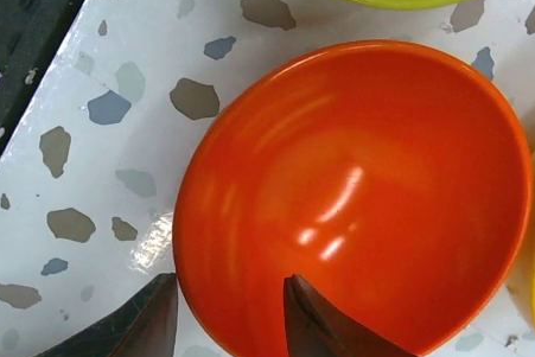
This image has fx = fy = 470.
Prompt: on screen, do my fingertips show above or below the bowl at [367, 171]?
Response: In the photo, the fingertips are below the bowl at [367, 171].

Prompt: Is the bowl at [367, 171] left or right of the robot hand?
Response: To reach the bowl at [367, 171], the hand has to go right.

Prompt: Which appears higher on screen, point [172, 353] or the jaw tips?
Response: In the camera image, the jaw tips appear higher than point [172, 353].

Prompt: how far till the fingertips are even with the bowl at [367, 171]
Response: The approach-axis offset between the TCP and the bowl at [367, 171] is 0.042 meters.

